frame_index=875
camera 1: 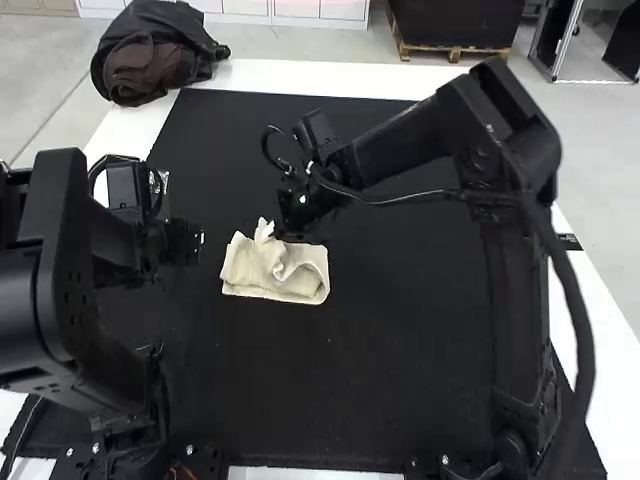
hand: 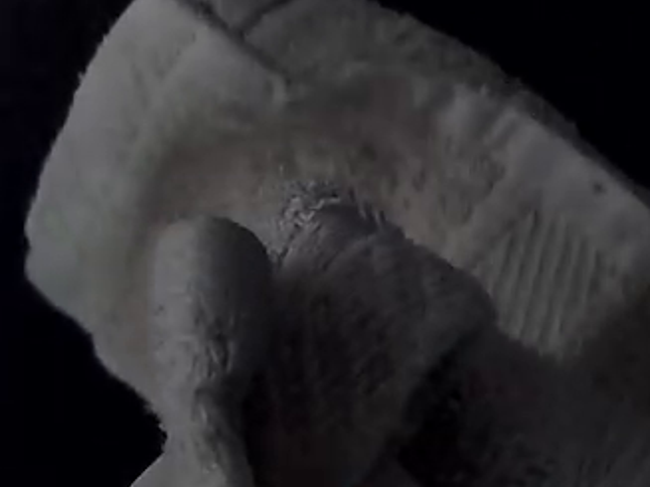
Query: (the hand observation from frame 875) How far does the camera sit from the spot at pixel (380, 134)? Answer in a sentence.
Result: The scene depth at the spot at pixel (380, 134) is 7.0 inches.
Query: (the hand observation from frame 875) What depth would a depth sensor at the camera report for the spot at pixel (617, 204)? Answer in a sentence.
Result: The image puts the spot at pixel (617, 204) at a depth of 6.3 inches.
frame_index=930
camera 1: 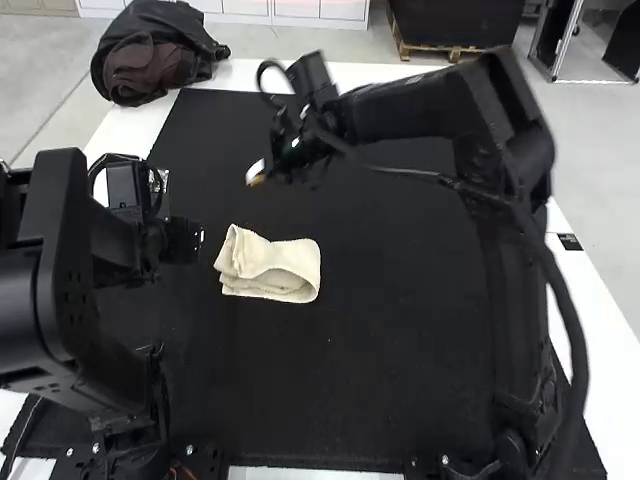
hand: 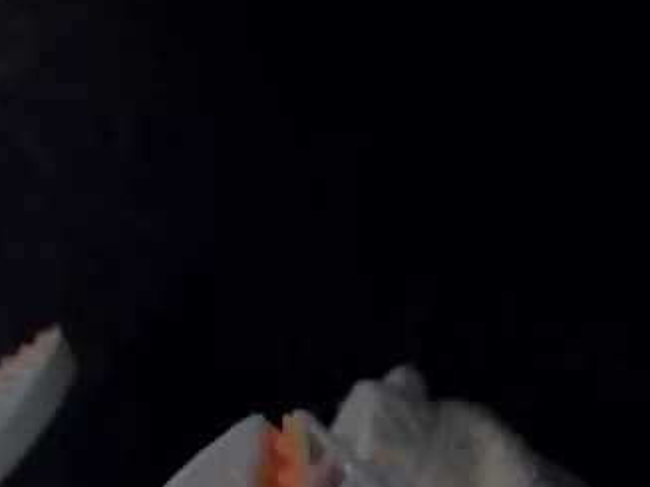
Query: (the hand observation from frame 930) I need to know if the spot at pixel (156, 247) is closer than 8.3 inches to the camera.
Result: Nope.
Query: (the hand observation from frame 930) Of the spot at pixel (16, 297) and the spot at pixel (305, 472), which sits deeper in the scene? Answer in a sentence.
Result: For the spot at pixel (16, 297) versus the spot at pixel (305, 472), the deeper object is the spot at pixel (16, 297).
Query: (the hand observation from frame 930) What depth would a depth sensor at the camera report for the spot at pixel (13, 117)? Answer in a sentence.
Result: From the lens, the spot at pixel (13, 117) is about 16.5 inches away.
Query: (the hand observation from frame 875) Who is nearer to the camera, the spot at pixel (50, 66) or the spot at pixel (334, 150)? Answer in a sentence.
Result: Of the spot at pixel (334, 150) and the spot at pixel (50, 66), the one nearer the lens is the spot at pixel (334, 150).
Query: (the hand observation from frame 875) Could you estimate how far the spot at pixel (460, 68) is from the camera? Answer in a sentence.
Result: The spot at pixel (460, 68) has a depth from the camera of 7.1 inches.
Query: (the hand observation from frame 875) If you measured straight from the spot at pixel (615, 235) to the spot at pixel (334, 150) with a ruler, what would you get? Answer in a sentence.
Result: The spot at pixel (615, 235) and the spot at pixel (334, 150) are 1.9 inches apart.
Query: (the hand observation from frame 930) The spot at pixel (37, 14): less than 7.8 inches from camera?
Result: Nope.
